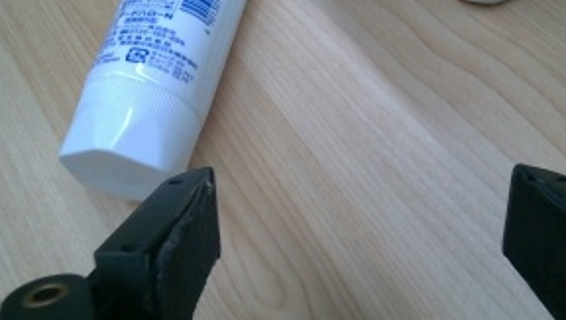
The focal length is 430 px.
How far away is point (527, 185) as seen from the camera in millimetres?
83

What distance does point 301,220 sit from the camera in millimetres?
153

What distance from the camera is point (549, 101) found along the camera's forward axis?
16.3cm

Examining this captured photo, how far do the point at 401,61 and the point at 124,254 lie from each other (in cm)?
14.4

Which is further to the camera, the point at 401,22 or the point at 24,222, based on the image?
the point at 401,22

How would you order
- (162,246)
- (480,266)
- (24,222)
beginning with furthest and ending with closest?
(24,222) → (480,266) → (162,246)

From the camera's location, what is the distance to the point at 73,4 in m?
0.203

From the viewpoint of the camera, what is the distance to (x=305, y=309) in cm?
14.1

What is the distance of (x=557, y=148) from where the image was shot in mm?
155

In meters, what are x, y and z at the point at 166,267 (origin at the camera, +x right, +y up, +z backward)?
(-0.018, -0.017, -0.069)

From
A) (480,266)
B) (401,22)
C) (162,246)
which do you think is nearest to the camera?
(162,246)

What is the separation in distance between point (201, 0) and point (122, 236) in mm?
111

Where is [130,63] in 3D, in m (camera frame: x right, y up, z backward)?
(-0.048, 0.031, -0.142)

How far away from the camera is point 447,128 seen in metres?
0.162

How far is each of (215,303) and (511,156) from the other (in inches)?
4.76

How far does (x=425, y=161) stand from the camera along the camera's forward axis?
0.517ft

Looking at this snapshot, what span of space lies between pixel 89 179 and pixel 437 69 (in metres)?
0.139

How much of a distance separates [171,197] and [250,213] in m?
0.072

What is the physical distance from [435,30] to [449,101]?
36 millimetres

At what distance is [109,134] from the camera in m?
0.135

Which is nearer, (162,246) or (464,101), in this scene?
(162,246)

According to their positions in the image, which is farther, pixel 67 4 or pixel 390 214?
pixel 67 4

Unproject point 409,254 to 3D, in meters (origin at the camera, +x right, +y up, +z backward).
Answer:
(0.044, -0.033, -0.145)
